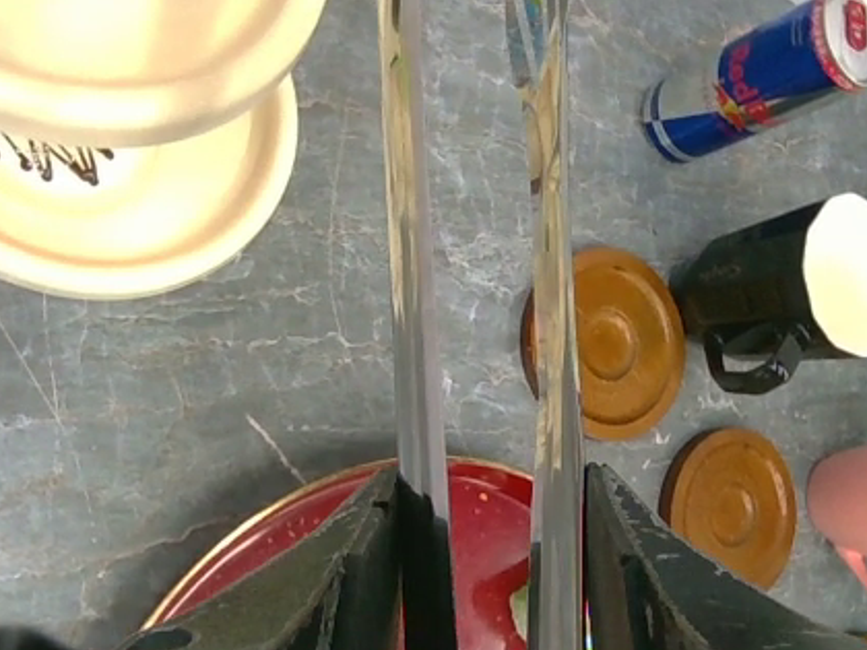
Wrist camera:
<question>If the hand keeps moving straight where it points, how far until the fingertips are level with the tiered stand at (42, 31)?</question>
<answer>11.8cm.</answer>
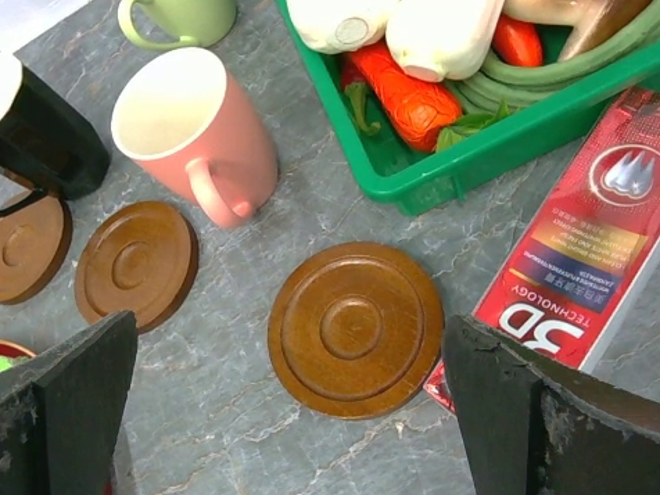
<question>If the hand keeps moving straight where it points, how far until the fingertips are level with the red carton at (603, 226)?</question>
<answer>9.8cm.</answer>
